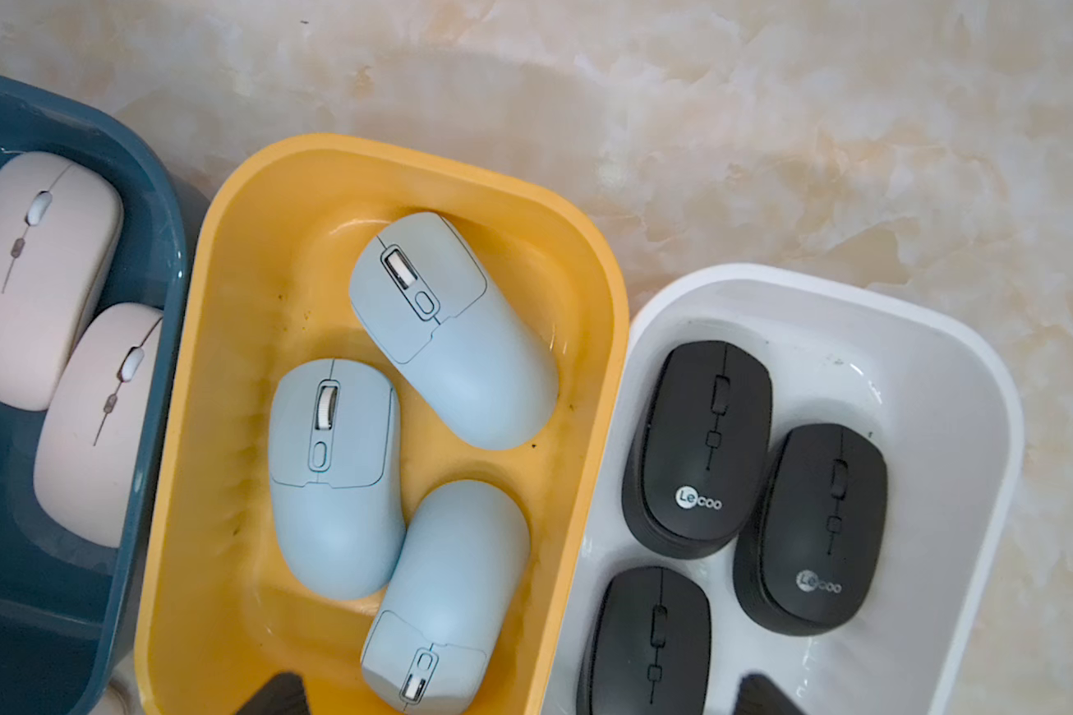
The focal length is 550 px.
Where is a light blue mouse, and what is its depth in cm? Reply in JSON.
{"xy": [333, 448], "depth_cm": 23.9}
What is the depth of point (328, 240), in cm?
26.3
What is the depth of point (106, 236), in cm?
23.9
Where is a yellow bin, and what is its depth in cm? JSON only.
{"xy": [235, 622], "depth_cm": 27.3}
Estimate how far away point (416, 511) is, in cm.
26.8
